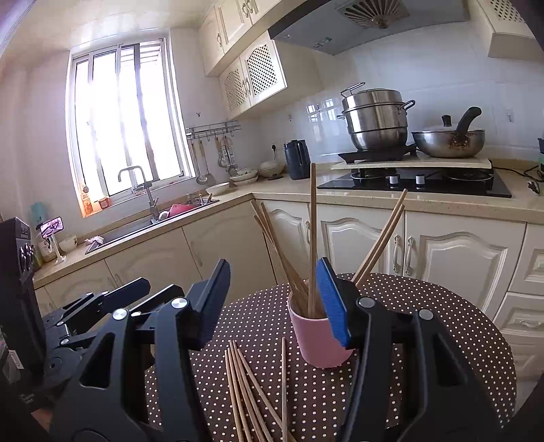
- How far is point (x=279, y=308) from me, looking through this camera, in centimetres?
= 36.8
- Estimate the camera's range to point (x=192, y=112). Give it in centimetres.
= 143.8
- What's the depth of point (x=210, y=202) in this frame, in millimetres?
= 1142
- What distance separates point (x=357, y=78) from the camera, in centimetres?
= 98.1
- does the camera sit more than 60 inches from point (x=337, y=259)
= No.
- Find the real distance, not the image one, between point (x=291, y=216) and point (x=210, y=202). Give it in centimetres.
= 47.6
